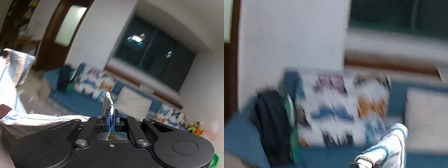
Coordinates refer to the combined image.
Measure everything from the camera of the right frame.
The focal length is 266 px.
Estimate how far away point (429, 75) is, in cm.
203.4
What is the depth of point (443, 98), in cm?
179.7
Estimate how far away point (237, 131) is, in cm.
115.6
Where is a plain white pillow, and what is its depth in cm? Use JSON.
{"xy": [444, 122], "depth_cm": 172.8}
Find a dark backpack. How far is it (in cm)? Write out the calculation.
Position in the image: (273, 130)
Opposite edges: (263, 91), (282, 165)
Span in the image = √((282 - 263)² + (165 - 91)²) = 76 px
Real span ≈ 37.1 cm
Distance = focal length × real span / span in the image = 266 × 37.1 / 76 = 129.8 cm
